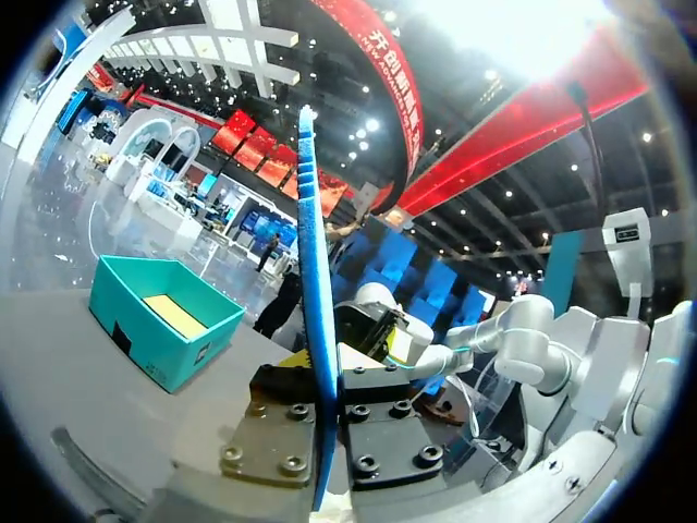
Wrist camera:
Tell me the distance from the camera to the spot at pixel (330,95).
4.61 m.
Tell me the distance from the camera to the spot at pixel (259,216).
6.87 m.
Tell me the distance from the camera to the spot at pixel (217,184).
6.62 m.
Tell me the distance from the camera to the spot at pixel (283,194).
6.91 m.
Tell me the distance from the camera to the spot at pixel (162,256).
2.95 m.
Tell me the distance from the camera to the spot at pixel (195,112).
5.84 m.
